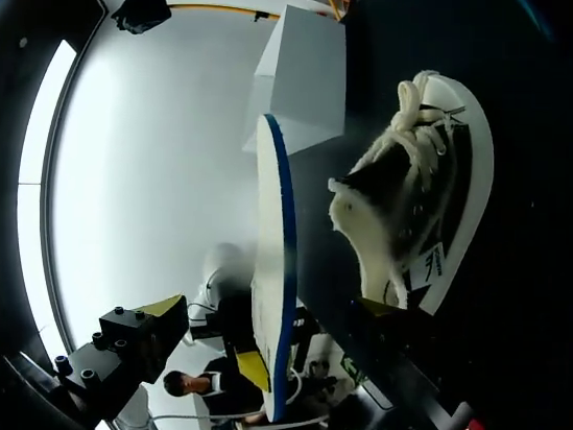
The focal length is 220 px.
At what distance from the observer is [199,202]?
1.433 m

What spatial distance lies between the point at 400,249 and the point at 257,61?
176.9cm

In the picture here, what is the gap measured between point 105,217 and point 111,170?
357 millimetres

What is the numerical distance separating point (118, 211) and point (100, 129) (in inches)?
26.83

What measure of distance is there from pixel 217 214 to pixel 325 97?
1.258m

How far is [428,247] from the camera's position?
13.9 centimetres

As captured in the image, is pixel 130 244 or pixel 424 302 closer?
pixel 424 302

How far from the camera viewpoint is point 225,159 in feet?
4.730

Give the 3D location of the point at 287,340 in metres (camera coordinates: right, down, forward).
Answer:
(0.002, 0.062, 0.096)

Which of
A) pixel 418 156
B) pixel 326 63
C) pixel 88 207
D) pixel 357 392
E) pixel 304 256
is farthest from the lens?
pixel 88 207

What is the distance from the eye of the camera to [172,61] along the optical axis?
1.218 m

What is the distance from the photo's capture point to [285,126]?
0.391m

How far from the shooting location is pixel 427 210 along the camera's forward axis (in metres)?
0.133

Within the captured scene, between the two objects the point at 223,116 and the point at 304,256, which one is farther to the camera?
the point at 223,116

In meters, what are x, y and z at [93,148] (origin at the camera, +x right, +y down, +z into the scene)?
(-1.467, -0.535, 1.150)

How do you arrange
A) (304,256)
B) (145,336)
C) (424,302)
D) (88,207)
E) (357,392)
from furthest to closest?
(88,207), (357,392), (304,256), (424,302), (145,336)

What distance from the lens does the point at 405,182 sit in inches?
5.21

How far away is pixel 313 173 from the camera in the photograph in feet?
1.602

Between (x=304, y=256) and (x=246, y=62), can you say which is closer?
(x=304, y=256)

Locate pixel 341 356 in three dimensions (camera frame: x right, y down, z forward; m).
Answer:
(0.440, 1.054, 1.376)

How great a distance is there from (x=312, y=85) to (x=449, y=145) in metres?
0.294

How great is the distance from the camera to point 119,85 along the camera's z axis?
3.715ft

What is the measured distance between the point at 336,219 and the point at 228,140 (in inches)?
55.41
